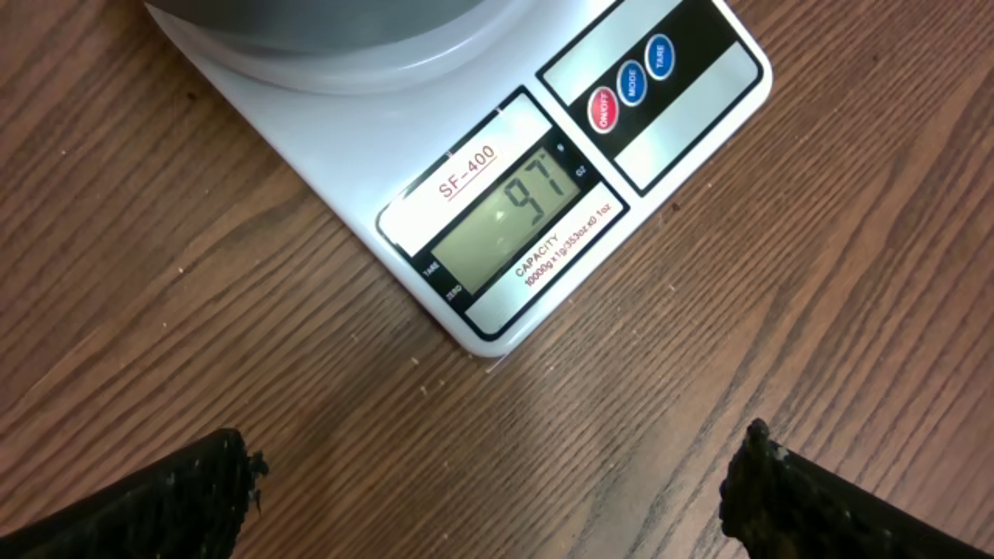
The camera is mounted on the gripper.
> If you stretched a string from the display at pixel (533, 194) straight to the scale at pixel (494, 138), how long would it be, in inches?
0.9
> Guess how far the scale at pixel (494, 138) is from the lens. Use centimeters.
16.6
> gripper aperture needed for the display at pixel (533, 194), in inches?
0.8
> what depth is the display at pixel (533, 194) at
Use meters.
0.168
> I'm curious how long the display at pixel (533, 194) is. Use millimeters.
51
